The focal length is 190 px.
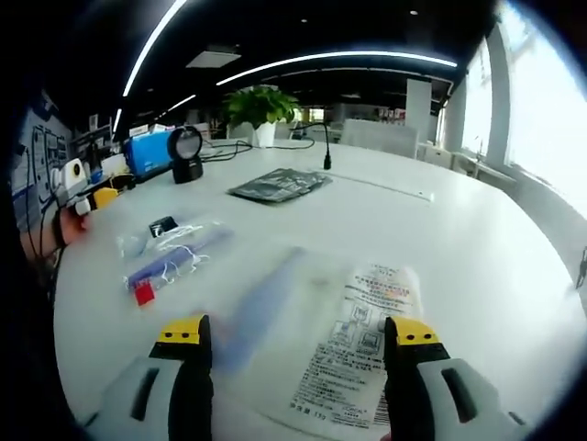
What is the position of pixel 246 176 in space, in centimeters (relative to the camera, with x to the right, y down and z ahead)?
(-13.3, -11.1, 41.4)

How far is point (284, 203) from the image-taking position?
0.29 meters

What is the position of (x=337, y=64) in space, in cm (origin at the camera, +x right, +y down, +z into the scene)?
(80.0, -396.6, 350.5)

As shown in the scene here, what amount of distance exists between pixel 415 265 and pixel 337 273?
0.08 meters

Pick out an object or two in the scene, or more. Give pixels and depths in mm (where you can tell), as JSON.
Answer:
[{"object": "counter", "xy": [477, 247]}, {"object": "grey pouch", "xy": [280, 183], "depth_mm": 347}, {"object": "blue box", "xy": [147, 152], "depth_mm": 504}, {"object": "clear printed sheet bag", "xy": [353, 344]}, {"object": "scanner", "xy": [186, 153], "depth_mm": 376}, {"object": "red tag", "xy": [144, 293], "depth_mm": 119}]

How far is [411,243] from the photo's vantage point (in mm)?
205

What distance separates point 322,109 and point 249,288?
6008 mm

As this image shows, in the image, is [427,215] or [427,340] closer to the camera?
[427,340]

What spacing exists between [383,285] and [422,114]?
219.17 inches

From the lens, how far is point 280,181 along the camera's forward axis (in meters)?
0.36

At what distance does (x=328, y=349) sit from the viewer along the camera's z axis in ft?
0.34

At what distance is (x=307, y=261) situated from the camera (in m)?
0.18

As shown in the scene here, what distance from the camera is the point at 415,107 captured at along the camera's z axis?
148.74 inches

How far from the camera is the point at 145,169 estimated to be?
505 millimetres

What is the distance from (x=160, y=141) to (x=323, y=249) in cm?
75.4

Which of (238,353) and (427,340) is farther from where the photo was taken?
(238,353)

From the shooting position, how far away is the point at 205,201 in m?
0.29

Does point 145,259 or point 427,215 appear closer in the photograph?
point 145,259
